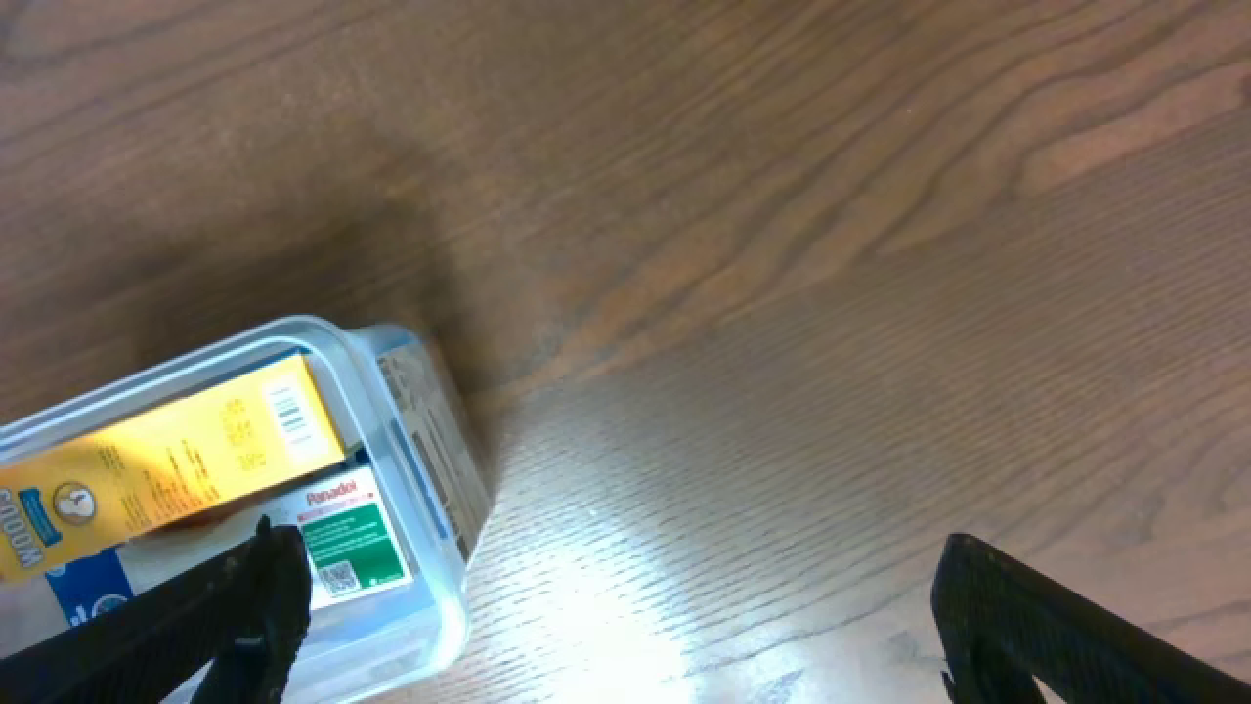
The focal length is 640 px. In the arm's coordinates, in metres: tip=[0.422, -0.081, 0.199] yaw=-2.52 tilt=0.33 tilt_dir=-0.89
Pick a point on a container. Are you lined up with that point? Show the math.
Container: at (384, 638)
Where the gripper would land: (630, 378)
Gap right in the image ≈ -0.099 m
Gap up in the image ≈ -0.099 m
Image right, in the arm's axes = (cos(yaw), sin(yaw)) = (cos(-2.52), sin(-2.52)) = (-0.813, -0.582)
Image up, in the arm's axes = (-sin(yaw), cos(yaw)) = (0.582, -0.813)
Move = gap right · image right + gap up · image up = -0.099 · (-0.813, -0.582) + (-0.099) · (0.582, -0.813) = (0.023, 0.138) m
Target = tip + move = (0.422, -0.081) + (0.023, 0.138) = (0.445, 0.057) m
Length of the move = √(0.023² + 0.138²) = 0.140 m
Lined up (within 0.02 m)? 0.140 ≥ 0.02, so no
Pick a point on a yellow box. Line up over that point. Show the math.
Yellow box: at (241, 437)
Where the gripper would land: (630, 378)
Gap right in the image ≈ -0.133 m
Gap up in the image ≈ -0.008 m
Image right, in the arm's axes = (cos(yaw), sin(yaw)) = (cos(-2.52), sin(-2.52)) = (-0.813, -0.582)
Image up, in the arm's axes = (-sin(yaw), cos(yaw)) = (0.582, -0.813)
Move = gap right · image right + gap up · image up = -0.133 · (-0.813, -0.582) + (-0.008) · (0.582, -0.813) = (0.103, 0.084) m
Target = tip + move = (0.422, -0.081) + (0.103, 0.084) = (0.525, 0.003) m
Length of the move = √(0.103² + 0.084²) = 0.133 m
Lined up already (within 0.02 m)? 0.133 ≥ 0.02, so no
